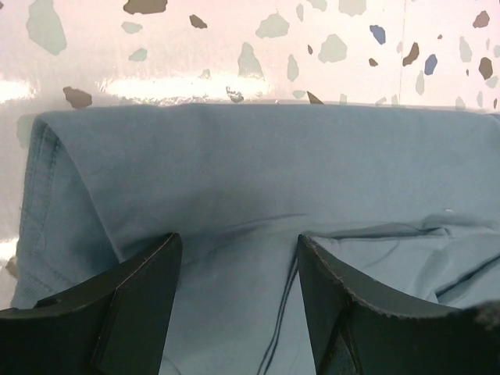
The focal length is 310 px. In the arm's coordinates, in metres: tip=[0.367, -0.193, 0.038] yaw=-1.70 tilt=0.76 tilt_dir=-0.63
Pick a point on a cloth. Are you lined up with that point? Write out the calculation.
Cloth: pixel (240, 179)
Going straight down, the gripper lands at: (226, 230)
Offset right in the picture ≈ 0.007 m
Offset up in the picture ≈ 0.027 m
Picture right, in the arm's axes = (cos(yaw), sin(yaw)) = (cos(-1.70), sin(-1.70)) = (-0.129, -0.992)
Picture up, in the arm's axes = (-sin(yaw), cos(yaw)) = (0.992, -0.129)
Move = offset right × picture right + offset up × picture up = 0.007 × (-0.129, -0.992) + 0.027 × (0.992, -0.129) = (0.026, -0.010) m
Target = tip + move = (0.367, -0.193) + (0.026, -0.010) = (0.393, -0.203) m
Length of the move = √(0.026² + (-0.010)²) = 0.028 m
Lined up (within 0.02 m)? 0.028 ≥ 0.02, so no
